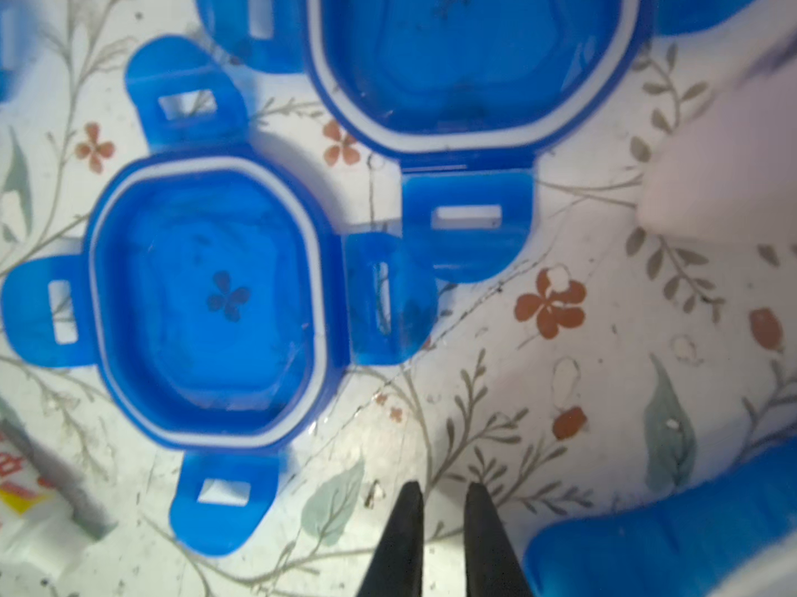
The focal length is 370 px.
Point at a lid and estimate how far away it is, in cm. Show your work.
Pixel: (56, 545)
Endpoints: (34, 529), (75, 563)
Span in the image = √((75 − 34)² + (563 − 529)²) = 53 px
True span ≈ 1.6 cm
Distance = focal length × true span / span in the image = 370 × 1.6 / 53 = 11.2 cm
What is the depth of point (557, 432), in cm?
9.8
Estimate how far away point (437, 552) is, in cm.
10.7
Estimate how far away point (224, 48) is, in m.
0.102
